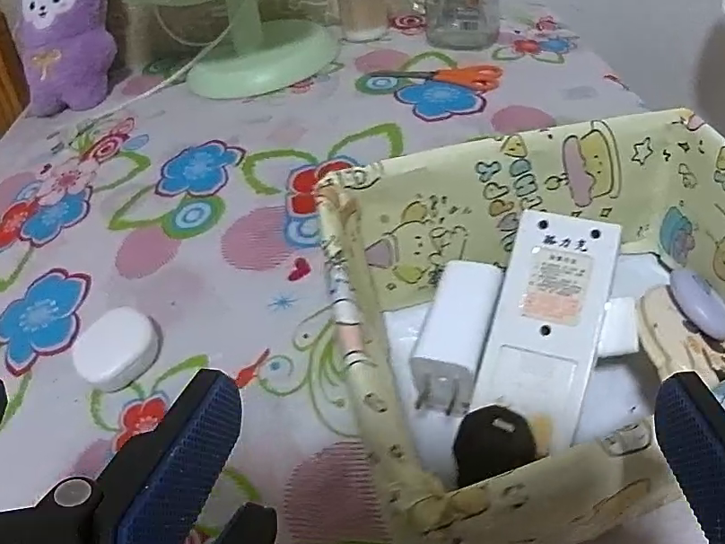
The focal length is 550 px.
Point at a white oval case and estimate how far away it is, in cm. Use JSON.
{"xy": [113, 349], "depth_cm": 26.3}
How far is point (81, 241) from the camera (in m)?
0.356
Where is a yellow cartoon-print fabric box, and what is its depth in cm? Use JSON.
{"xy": [630, 495], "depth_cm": 14.0}
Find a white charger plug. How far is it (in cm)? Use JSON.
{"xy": [455, 320], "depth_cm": 22.8}
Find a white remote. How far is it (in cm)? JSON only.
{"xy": [545, 320], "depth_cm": 21.6}
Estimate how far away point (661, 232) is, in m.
0.300
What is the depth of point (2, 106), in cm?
55.8
